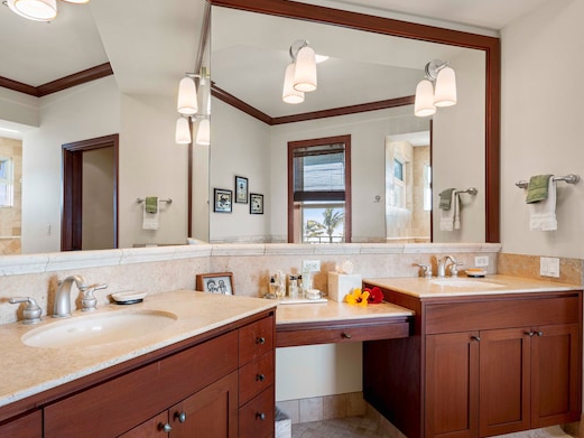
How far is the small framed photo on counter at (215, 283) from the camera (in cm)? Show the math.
Endpoints: (195, 283), (233, 283)
Physical size ≈ 20.7 cm
Apparent size = 233 - 195 = 38 px
Focal length ≈ 360 px
Depth = focal length * physical size / apparent size = 360 * 20.7 / 38 = 196.1 cm
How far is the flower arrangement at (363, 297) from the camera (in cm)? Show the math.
Endpoints: (344, 299), (383, 295)
Physical size ≈ 22.6 cm
Apparent size = sqrt((383 - 344)^2 + (299 - 295)^2) = 39 px
Depth = focal length * physical size / apparent size = 360 * 22.6 / 39 = 208.6 cm
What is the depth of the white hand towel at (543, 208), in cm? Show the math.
Endpoints: (549, 177), (550, 231)
Physical size ≈ 32.1 cm
Apparent size = sqrt((550 - 549)^2 + (231 - 177)^2) = 54 px
Depth = focal length * physical size / apparent size = 360 * 32.1 / 54 = 214.0 cm
